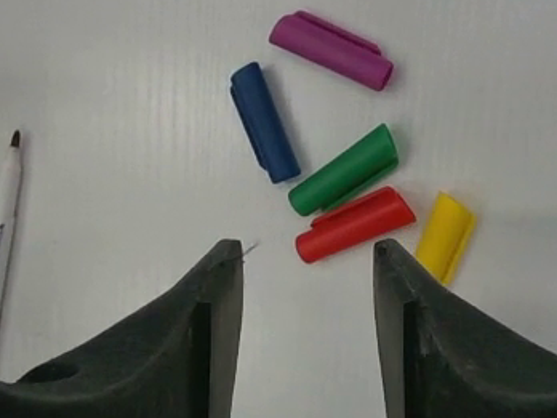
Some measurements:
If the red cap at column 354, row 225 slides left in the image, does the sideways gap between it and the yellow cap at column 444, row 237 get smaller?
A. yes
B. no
B
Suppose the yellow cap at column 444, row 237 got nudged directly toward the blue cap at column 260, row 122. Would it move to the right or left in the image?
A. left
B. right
A
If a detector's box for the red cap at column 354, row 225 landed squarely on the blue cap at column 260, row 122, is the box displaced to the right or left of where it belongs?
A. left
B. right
A
